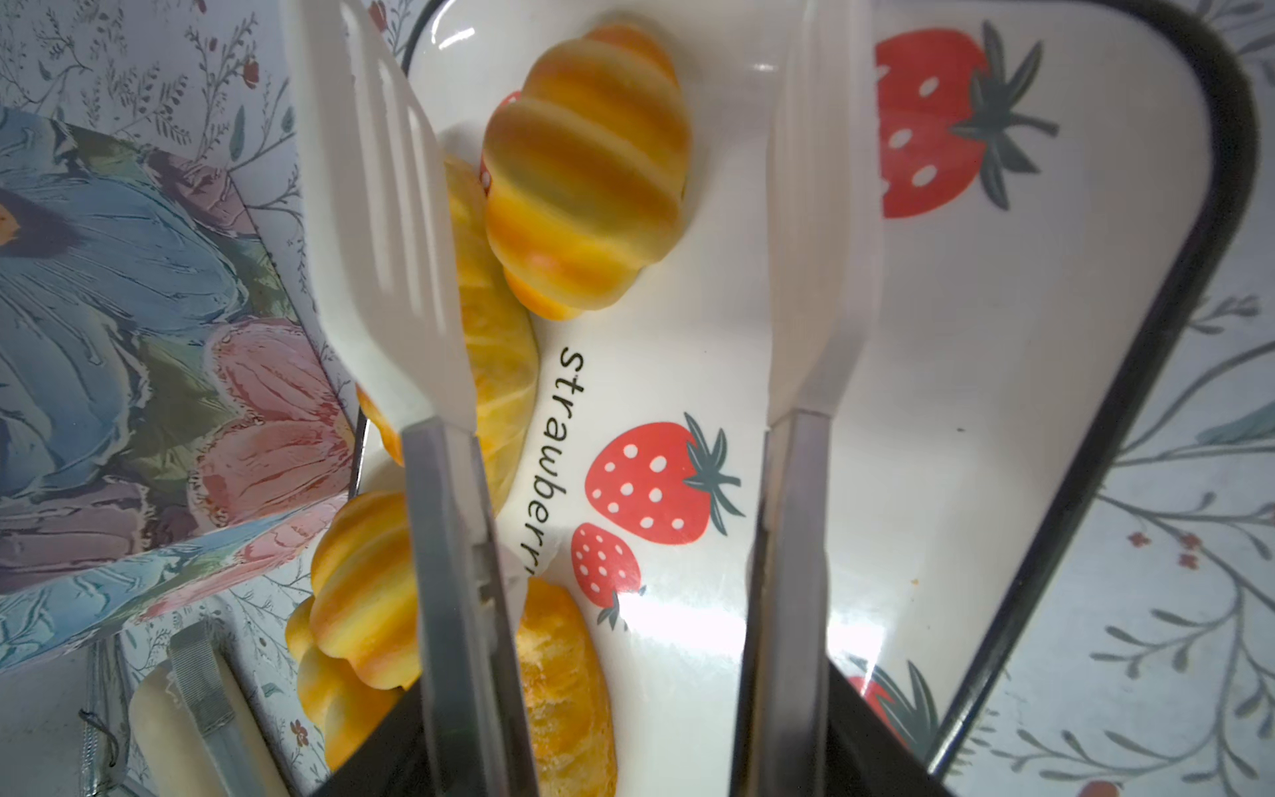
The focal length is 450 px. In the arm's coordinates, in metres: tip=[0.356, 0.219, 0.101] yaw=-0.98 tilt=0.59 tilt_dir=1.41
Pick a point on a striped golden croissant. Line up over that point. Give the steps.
Striped golden croissant: at (586, 147)
Going straight down, the gripper lands at: (722, 515)
Error right in the picture ≈ -0.028 m
Error up in the picture ≈ 0.110 m
Picture right, in the arm's axes = (cos(yaw), sin(yaw)) = (cos(-0.98), sin(-0.98)) = (0.557, -0.830)
Picture up, in the arm's axes = (-sin(yaw), cos(yaw)) = (0.830, 0.557)
Move = error right × picture right + error up × picture up = -0.028 × (0.557, -0.830) + 0.110 × (0.830, 0.557) = (0.076, 0.085) m
Target = tip + move = (0.356, 0.219) + (0.076, 0.085) = (0.432, 0.304) m
Length of the move = √(0.076² + 0.085²) = 0.114 m
Lined up before the move (within 0.02 m)? 0.114 ≥ 0.02, so no
